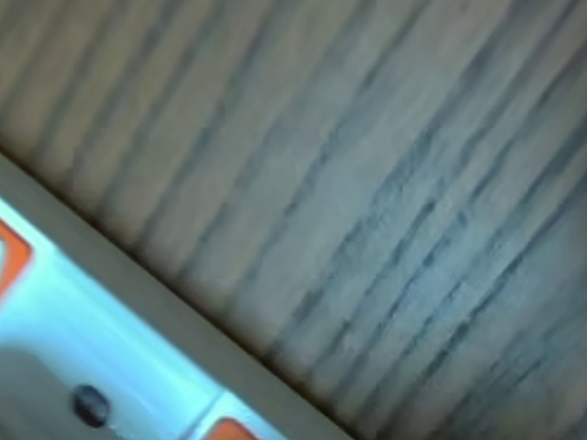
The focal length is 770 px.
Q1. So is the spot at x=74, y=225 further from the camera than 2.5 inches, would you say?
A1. Yes.

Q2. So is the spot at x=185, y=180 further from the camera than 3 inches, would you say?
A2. Yes.

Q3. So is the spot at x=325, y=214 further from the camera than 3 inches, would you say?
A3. Yes.

